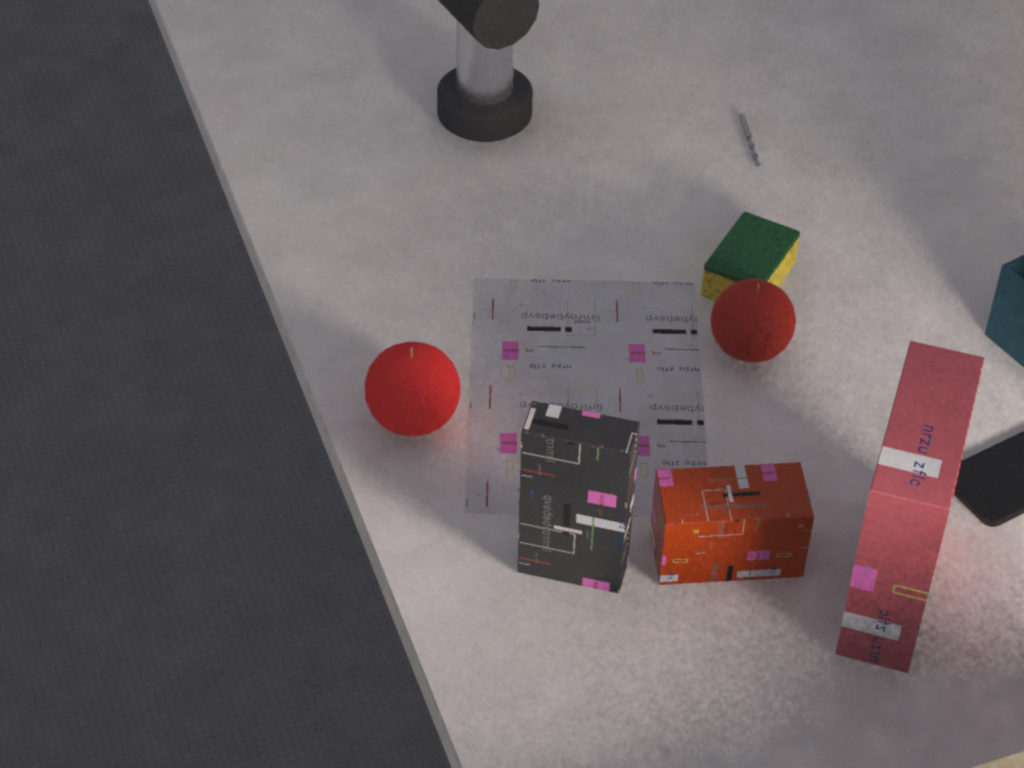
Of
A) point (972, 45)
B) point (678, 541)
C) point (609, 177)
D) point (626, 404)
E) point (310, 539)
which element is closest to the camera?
point (678, 541)

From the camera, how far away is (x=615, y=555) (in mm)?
1630

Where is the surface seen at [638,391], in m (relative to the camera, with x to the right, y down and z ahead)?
(0.114, 0.007, 1.828)

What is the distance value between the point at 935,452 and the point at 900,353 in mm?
369

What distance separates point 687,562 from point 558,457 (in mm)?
163

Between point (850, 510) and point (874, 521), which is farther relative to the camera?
point (850, 510)

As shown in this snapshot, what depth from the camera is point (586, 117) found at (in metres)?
2.110

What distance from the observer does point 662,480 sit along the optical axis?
1.649 metres

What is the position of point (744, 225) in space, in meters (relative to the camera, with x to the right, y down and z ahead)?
(0.221, -0.151, 1.930)

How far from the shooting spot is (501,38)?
199.6 centimetres

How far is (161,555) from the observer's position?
99.92 inches

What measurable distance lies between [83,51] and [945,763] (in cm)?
217.3

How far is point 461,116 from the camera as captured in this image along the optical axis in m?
2.057

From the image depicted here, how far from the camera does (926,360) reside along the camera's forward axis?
1580 mm

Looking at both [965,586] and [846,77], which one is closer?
[965,586]

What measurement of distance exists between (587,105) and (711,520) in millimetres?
649

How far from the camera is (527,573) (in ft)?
5.493
